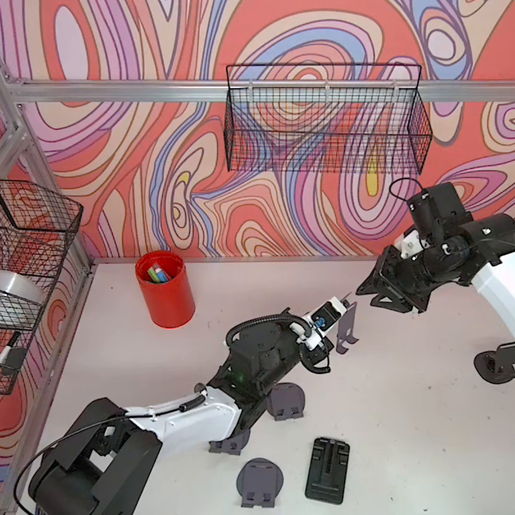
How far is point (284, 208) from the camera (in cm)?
115.6
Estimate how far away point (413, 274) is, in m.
0.67
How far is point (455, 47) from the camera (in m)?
0.88
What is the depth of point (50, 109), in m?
0.95
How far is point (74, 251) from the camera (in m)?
1.20
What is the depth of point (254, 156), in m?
1.05
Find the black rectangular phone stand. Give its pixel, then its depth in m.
(326, 477), 0.853 m
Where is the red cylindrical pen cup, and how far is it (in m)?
(163, 277), 1.048 m
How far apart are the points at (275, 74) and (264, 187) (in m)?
0.26
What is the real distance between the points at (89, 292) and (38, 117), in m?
0.41
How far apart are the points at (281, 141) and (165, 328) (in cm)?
49.8
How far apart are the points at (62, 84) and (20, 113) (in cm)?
10.7
